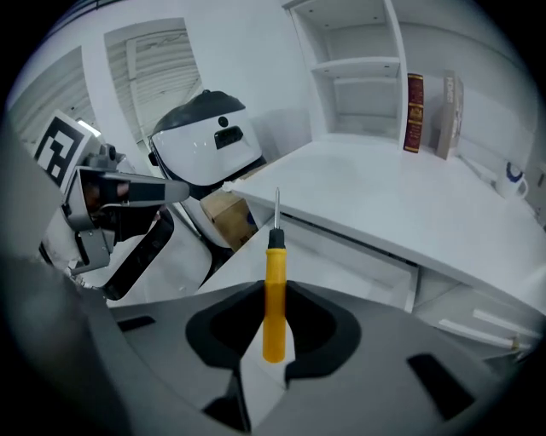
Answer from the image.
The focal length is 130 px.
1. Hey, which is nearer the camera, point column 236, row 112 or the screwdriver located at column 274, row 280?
Between point column 236, row 112 and the screwdriver located at column 274, row 280, the one closer to the camera is the screwdriver located at column 274, row 280.
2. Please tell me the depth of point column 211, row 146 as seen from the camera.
Point column 211, row 146 lies at roughly 0.501 m from the camera.
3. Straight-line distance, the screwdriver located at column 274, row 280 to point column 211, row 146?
Measured in 3D, the distance from the screwdriver located at column 274, row 280 to point column 211, row 146 is 0.616 m.
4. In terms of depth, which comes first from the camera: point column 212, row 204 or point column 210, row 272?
Weighing point column 212, row 204 against point column 210, row 272 for camera distance, the nearer is point column 212, row 204.
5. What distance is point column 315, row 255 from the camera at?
From where the picture was taken, point column 315, row 255 is about 0.321 m away.
